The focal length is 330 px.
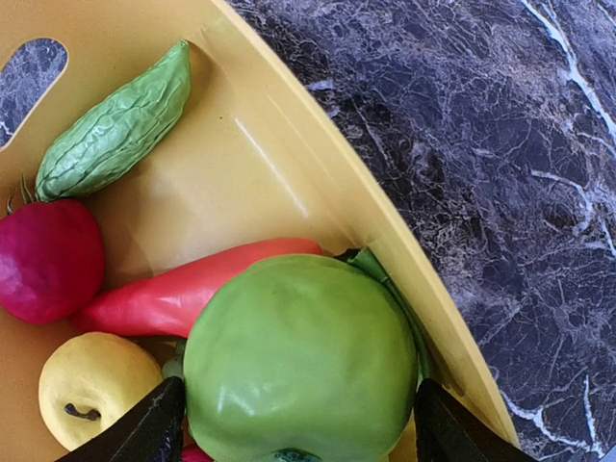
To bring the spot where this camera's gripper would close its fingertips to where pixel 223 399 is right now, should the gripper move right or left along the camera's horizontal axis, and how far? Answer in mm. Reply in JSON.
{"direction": "left", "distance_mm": 20}

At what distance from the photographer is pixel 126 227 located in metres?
0.184

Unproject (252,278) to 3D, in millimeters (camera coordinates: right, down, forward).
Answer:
(-13, 13, 94)

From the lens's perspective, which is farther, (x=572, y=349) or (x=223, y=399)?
(x=572, y=349)

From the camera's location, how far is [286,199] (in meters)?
0.169

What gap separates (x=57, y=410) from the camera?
117mm

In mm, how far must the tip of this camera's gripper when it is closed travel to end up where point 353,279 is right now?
41

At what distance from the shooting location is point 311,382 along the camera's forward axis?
0.076 meters

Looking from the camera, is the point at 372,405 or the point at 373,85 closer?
the point at 372,405

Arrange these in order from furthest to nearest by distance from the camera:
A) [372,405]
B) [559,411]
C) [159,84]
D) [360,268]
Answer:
[559,411], [159,84], [360,268], [372,405]

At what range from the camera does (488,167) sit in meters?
0.159

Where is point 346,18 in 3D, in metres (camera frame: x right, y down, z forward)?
(0.028, -0.123, 0.162)

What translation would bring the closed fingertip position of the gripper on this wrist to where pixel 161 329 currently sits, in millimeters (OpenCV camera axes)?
(-70, -3, 58)

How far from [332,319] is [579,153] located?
191 mm

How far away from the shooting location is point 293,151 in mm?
154

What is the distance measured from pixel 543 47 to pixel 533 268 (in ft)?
0.456

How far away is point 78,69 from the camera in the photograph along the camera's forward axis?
0.128m

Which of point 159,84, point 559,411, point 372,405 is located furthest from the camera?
point 559,411

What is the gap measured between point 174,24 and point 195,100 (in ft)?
0.154

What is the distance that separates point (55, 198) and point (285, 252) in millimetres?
139

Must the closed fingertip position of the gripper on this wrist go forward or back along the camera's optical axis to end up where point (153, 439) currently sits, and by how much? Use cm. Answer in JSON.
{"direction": "back", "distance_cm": 2.4}

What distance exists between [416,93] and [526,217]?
0.307 ft

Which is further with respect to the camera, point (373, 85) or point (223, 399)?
point (373, 85)

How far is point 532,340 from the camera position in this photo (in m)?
0.162

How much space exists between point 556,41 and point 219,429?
267 mm

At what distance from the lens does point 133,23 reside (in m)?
0.119

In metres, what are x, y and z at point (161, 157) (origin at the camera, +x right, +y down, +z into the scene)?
(-0.080, -0.043, 0.176)
